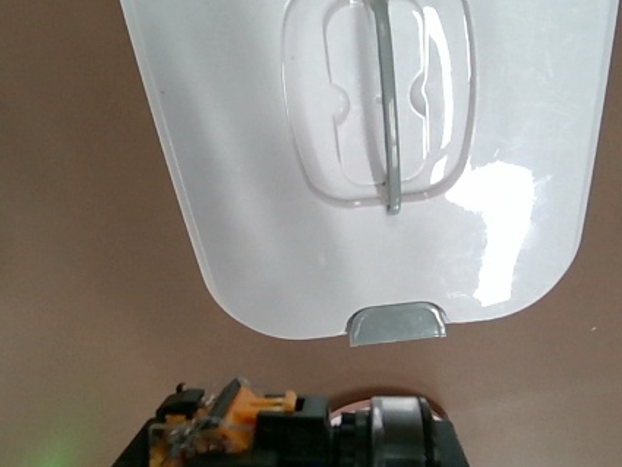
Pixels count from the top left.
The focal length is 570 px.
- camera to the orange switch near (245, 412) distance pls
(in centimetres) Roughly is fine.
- 13 centimetres.
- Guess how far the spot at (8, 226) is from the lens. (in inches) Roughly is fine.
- 20 inches.
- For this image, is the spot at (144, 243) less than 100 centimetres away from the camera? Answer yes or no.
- Yes.
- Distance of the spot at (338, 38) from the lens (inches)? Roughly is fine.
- 11 inches.
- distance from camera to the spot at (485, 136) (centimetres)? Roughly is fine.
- 30 centimetres.
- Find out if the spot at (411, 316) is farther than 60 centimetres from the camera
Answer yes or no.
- No.
